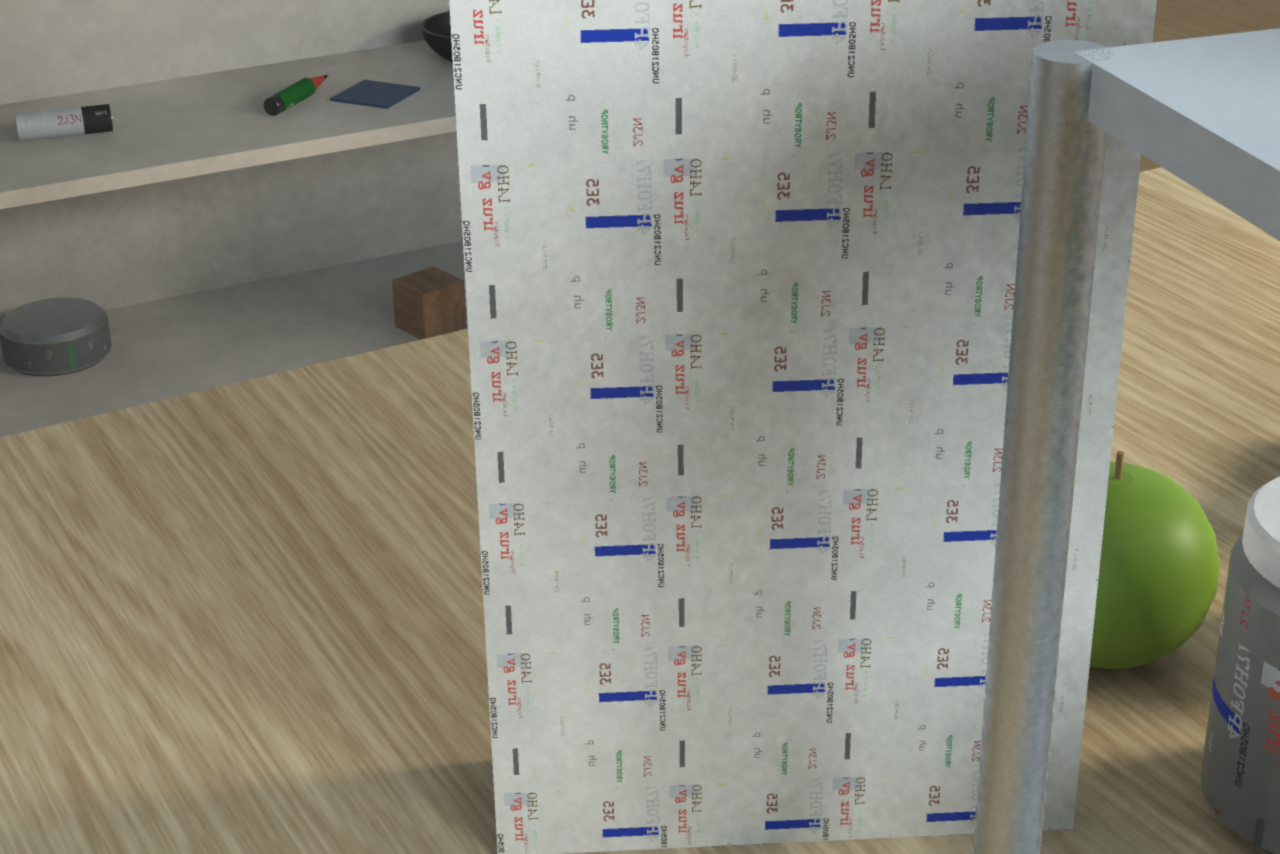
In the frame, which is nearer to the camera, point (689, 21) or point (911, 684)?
point (689, 21)

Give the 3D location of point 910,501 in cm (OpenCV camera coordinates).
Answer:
(8.1, 2.2, 62.1)

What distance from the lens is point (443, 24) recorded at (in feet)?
5.767

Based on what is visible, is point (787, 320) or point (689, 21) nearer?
point (689, 21)

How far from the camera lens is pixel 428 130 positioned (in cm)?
160.4

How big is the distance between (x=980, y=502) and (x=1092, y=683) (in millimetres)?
165

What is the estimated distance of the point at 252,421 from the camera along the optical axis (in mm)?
956

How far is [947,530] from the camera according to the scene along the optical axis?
0.626 m

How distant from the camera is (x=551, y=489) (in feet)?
2.008

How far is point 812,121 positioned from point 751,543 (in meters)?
0.133

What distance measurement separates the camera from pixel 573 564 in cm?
62.4

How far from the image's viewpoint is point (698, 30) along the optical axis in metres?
0.552

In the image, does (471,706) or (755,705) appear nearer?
(755,705)

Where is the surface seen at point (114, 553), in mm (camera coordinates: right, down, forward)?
(-216, 52, 850)

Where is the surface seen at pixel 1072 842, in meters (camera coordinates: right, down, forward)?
(0.141, 0.136, 0.676)

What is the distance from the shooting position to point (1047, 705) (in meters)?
0.541

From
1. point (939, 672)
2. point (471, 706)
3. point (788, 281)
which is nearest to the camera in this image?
point (788, 281)

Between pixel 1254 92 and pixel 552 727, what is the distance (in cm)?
31.1

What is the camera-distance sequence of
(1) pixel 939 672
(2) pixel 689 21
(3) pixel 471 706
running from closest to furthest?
(2) pixel 689 21, (1) pixel 939 672, (3) pixel 471 706

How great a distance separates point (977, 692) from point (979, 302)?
0.442ft

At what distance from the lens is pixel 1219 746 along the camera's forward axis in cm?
67.0

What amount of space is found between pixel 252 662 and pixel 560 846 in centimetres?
16.6

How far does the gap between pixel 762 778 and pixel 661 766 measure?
0.108ft
